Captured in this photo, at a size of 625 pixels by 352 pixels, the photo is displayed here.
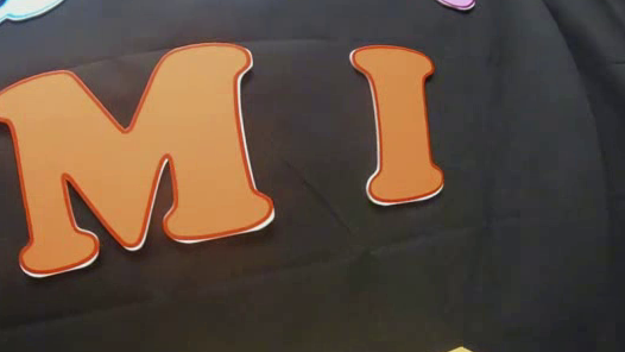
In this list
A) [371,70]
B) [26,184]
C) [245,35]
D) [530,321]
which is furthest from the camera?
[530,321]

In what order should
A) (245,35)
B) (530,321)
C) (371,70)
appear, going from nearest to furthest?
(245,35) → (371,70) → (530,321)

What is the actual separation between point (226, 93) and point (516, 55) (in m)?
0.650

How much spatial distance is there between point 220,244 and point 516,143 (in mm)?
637

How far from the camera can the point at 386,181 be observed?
0.607m

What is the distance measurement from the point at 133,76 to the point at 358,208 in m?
0.390

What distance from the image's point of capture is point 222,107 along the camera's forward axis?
501 millimetres

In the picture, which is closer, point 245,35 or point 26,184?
point 26,184

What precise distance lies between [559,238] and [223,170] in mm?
672

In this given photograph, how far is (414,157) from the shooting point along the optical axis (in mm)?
631

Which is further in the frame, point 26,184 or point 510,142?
point 510,142

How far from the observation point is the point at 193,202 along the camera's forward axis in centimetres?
48.2

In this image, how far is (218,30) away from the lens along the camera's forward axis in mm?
504

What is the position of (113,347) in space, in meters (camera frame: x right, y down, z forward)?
(-0.285, 0.261, 0.435)

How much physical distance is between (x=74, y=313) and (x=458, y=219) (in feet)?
2.184

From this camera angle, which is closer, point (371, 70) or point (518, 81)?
point (371, 70)

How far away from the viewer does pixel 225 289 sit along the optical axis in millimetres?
503

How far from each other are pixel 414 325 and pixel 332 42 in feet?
1.889

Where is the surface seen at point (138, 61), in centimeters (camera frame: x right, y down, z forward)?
(-22.0, -19.1, 45.9)

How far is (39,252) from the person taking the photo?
397mm

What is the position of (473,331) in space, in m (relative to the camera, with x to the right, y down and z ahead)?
(0.364, 0.355, 0.718)

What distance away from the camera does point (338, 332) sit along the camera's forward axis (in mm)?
578

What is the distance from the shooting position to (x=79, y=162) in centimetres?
42.4
